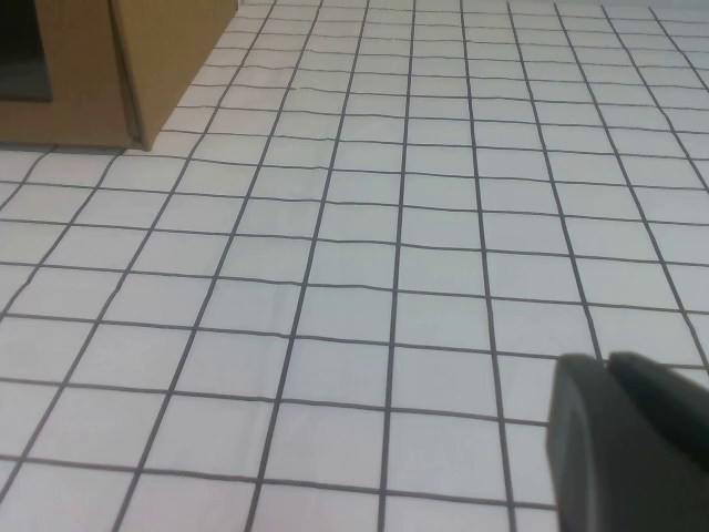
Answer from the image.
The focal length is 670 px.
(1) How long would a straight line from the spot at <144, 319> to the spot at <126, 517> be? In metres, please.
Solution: 0.106
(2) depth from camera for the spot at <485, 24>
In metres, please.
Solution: 0.645
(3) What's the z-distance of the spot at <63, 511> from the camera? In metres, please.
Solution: 0.250
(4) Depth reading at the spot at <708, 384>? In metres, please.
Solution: 0.300
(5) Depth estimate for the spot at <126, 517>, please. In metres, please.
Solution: 0.248
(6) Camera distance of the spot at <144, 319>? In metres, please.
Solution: 0.329
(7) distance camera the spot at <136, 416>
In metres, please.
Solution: 0.283
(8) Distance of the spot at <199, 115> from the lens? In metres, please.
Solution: 0.496
